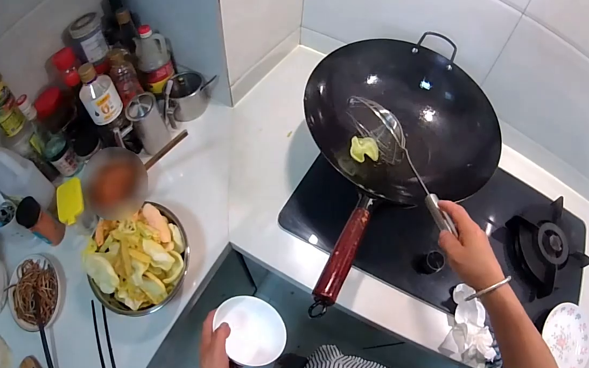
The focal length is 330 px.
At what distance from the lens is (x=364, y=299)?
1.931 feet

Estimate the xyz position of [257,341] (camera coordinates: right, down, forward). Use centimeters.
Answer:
(-6.5, 25.7, 49.5)

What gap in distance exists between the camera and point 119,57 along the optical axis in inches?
23.89

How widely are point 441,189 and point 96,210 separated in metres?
0.740

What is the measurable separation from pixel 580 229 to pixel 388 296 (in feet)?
2.031

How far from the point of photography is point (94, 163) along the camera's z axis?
2.189 ft

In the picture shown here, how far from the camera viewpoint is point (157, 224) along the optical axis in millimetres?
544

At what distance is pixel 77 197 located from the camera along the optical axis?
23.15 inches

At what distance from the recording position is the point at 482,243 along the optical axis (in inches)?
13.52

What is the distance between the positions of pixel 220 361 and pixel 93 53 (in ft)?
2.399

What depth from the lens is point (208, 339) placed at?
438 mm

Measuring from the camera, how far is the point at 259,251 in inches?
24.84

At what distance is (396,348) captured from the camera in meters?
1.191

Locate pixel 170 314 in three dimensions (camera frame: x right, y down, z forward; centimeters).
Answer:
(-24.3, 24.4, 56.6)

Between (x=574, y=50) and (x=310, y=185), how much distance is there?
2.207 feet

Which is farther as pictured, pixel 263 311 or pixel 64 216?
pixel 64 216

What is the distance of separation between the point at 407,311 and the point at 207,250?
40.8 centimetres

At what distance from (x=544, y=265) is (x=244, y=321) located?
0.657m

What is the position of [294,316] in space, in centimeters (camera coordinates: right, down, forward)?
(-1.0, 54.9, 129.9)
